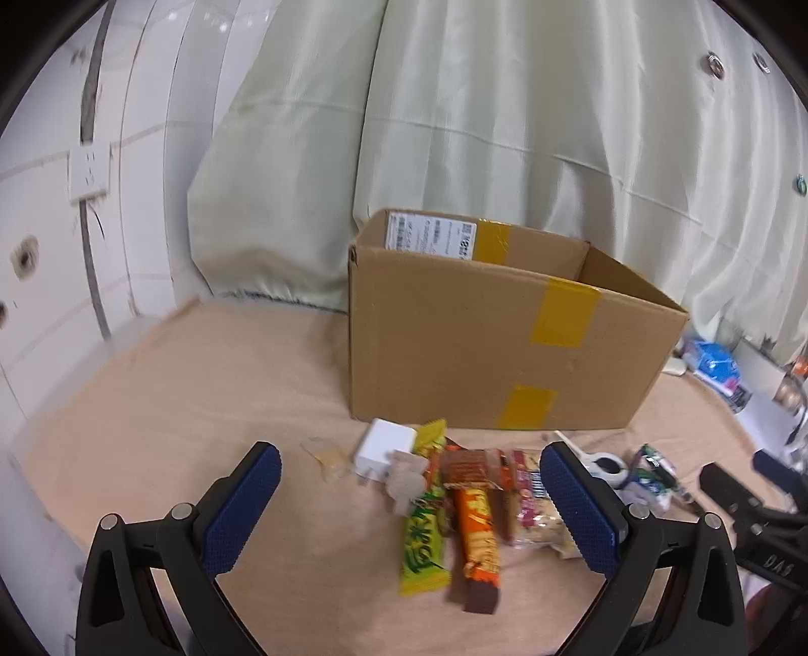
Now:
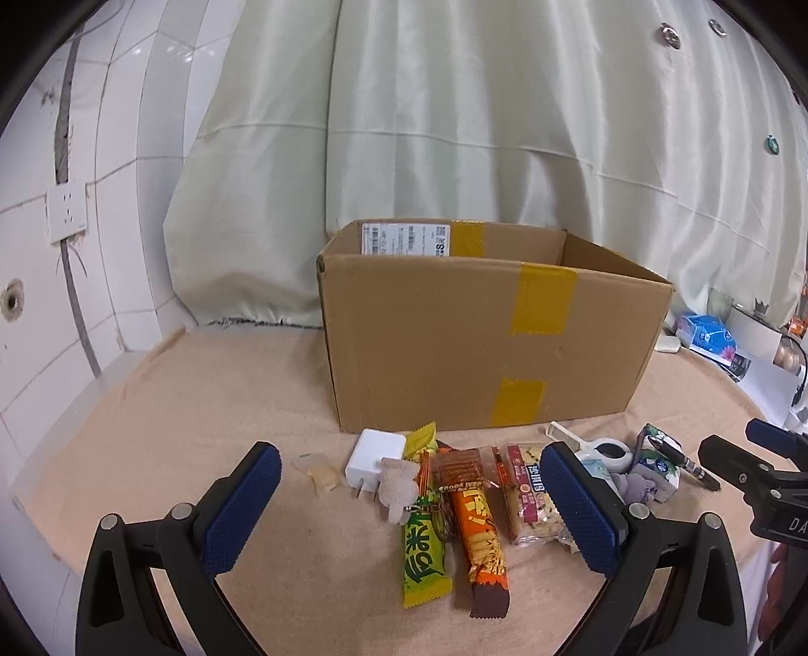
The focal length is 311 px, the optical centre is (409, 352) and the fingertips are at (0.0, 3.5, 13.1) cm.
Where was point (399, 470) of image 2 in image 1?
[409, 464]
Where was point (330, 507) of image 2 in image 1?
[337, 493]
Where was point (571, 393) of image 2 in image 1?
[577, 405]
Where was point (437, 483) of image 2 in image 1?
[442, 479]
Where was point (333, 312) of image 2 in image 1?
[360, 303]
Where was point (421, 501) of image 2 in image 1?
[427, 496]
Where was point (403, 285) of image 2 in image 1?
[433, 285]
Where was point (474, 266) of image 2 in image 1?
[504, 274]
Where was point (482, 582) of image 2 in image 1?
[477, 578]
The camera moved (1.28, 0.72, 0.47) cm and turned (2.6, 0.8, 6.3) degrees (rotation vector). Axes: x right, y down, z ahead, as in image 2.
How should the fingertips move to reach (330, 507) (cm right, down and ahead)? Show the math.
Same point in image 1: (337, 493)
Lens distortion: too large to triangulate
Estimated depth ≈ 20.7 cm
Right of the camera ≈ -5.9 cm
Down from the camera ≈ 11.6 cm
From the fingertips = (right, down, depth) - fingertips = (-5.9, 11.6, 20.7) - (0.0, 3.5, 13.1) = (-5.9, 8.1, 7.6) cm
Between the fingers? no
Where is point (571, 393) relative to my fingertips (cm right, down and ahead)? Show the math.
Same point in image 1: (577, 405)
Lens distortion: too large to triangulate
Estimated depth ≈ 27.6 cm
Right of the camera ≈ 16.0 cm
Down from the camera ≈ 4.0 cm
From the fingertips = (right, down, depth) - fingertips = (16.0, 4.0, 27.6) - (0.0, 3.5, 13.1) = (16.0, 0.5, 14.5) cm
Between the fingers? no
